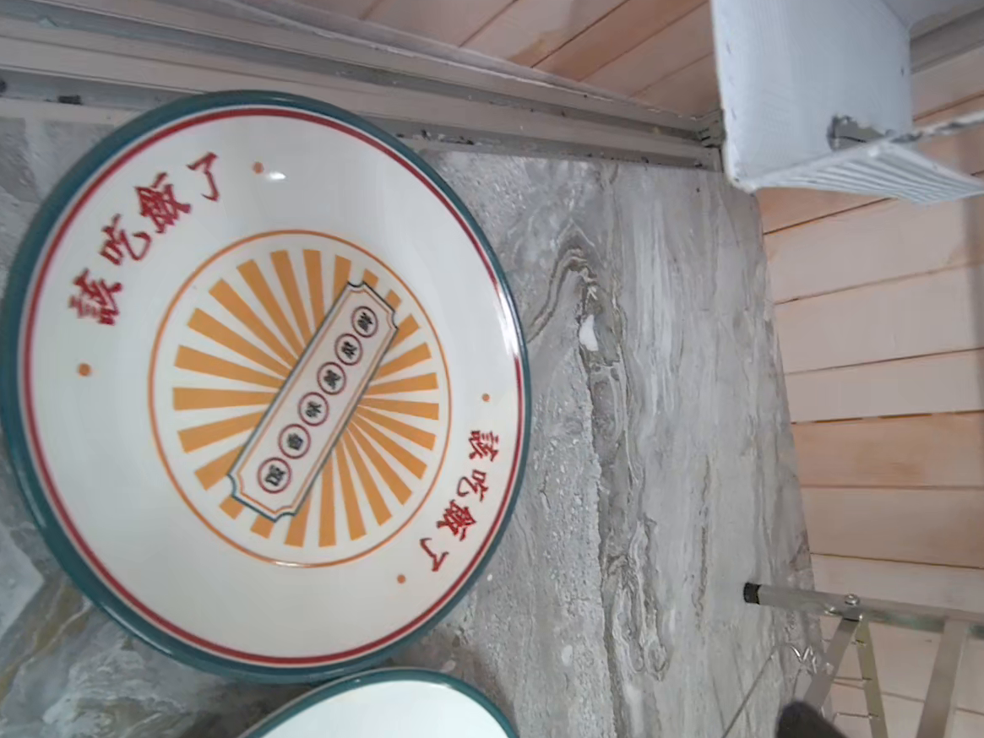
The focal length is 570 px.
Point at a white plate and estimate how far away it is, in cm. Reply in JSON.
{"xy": [263, 393], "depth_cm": 21.5}
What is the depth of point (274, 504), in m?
0.216
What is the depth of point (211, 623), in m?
0.188
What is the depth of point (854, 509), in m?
0.584
